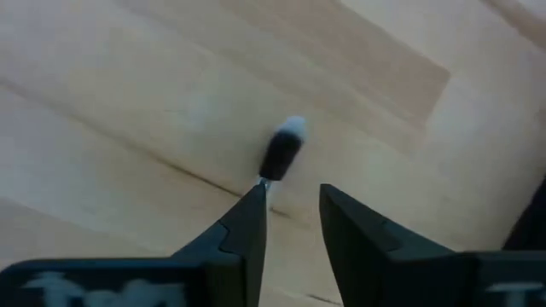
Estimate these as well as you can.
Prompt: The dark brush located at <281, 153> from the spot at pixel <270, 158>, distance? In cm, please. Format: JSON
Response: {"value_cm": 0.5}

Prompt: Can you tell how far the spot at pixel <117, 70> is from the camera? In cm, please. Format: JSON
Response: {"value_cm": 11.1}

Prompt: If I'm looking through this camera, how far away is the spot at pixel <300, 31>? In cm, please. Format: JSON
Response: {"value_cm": 11.7}

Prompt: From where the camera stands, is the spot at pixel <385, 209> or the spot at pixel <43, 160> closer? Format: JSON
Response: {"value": "spot at pixel <43, 160>"}

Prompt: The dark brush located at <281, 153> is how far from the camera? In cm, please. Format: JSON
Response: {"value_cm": 12.3}

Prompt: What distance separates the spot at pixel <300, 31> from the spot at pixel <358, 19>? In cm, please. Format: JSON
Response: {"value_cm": 2.6}

